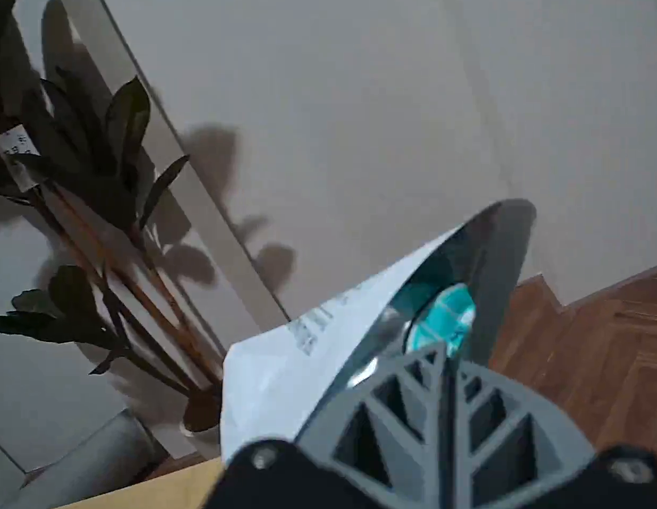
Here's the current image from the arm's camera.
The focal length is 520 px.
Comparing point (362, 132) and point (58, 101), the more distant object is point (362, 132).
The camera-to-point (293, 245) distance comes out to 1.58 m.
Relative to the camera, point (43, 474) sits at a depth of 1.53 m.
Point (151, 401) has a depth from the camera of 1.61 m.
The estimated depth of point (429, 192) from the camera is 1.47 m.
